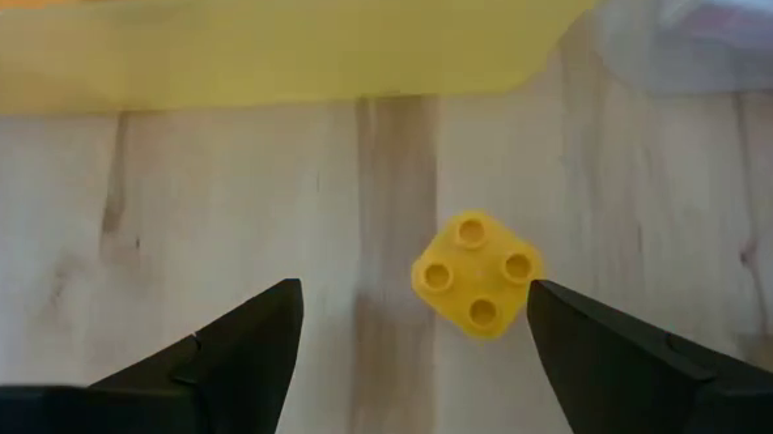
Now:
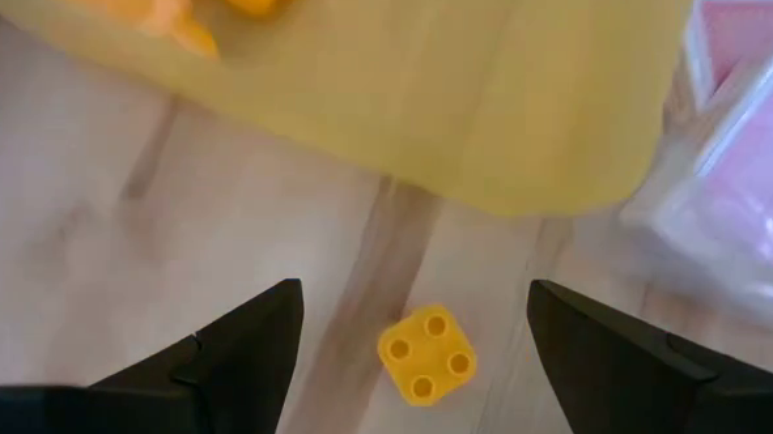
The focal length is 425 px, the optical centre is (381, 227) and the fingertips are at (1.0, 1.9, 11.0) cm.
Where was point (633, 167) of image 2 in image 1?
out of view
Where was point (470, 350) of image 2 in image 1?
[525, 247]
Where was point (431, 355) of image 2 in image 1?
[478, 270]
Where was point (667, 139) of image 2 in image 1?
out of view
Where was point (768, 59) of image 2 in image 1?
out of view
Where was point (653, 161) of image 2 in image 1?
out of view
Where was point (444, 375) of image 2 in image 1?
[503, 288]
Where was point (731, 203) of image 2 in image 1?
out of view
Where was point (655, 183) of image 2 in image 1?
out of view
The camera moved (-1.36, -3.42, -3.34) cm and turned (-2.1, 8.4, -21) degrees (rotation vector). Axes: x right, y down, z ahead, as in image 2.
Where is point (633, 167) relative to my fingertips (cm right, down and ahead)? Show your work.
In image 1: out of view, so can't triangulate
Depth by eye ~ 12.9 cm
Right of the camera = (x - centre x) * depth / focal length = (633 - 381) * 12.9 / 425 = 7.6 cm
Down from the camera = (y - centre y) * depth / focal length = (167 - 227) * 12.9 / 425 = -1.8 cm
From the fingertips = (right, down, depth) - fingertips = (7.6, -1.8, 12.9) - (1.0, 1.9, 11.0) = (6.6, -3.7, 1.9) cm
Between the fingers? no
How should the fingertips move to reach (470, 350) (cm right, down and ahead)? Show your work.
In image 1: (525, 247)
Lens distortion: small
Corrected for the turn = (525, 247) rotated by (2.1, -8.4, 21) degrees = (446, 269)
Disparity in y = 269 - 350 = -81 px
Pixels from centre = 269 - 227 = 42 px
Depth = (focal length * move down - pixels from centre * move ahead) / disparity = (425 * (-3.42) - 42 * (-3.34)) / (-81) = (-1453.5 - (-140.28)) / (-81) = -1313.22 / (-81) = 16.2 cm
Right of the camera = (x - centre x) * depth / focal length = (470 - 381) * 16.2 / 425 = 3.4 cm
Down from the camera = (y - centre y) * depth / focal length = (350 - 227) * 16.2 / 425 = 4.7 cm
From the fingertips = (right, down, depth) - fingertips = (3.4, 4.7, 16.2) - (1.0, 1.9, 11.0) = (2.4, 2.8, 5.2) cm
Between the fingers? no
